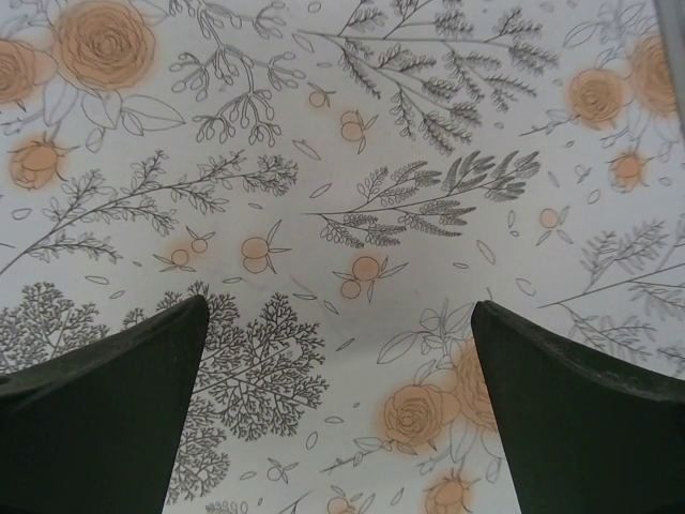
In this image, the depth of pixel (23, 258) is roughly 164 mm.
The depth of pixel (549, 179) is 195 mm.
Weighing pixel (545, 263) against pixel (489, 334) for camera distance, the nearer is pixel (489, 334).
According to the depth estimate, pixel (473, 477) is 183 mm from the camera.
